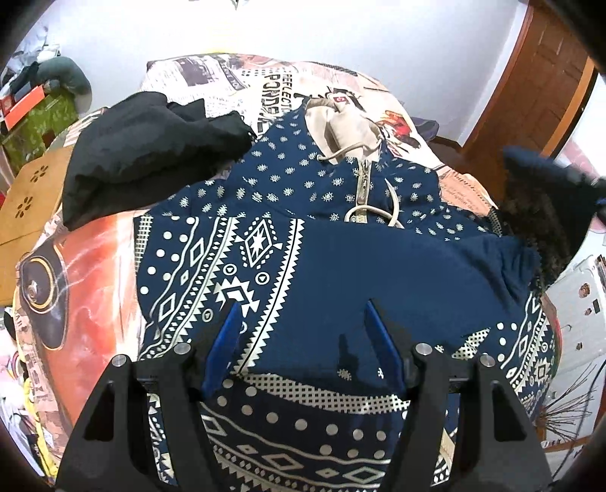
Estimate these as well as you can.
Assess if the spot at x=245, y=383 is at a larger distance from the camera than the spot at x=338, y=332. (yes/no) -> no
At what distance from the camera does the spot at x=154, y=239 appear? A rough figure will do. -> Relative to the camera, the spot at x=154, y=239 sits at a depth of 191 mm.
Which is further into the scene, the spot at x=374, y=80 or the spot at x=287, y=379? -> Between the spot at x=287, y=379 and the spot at x=374, y=80, the one that lies farther from the camera is the spot at x=374, y=80.
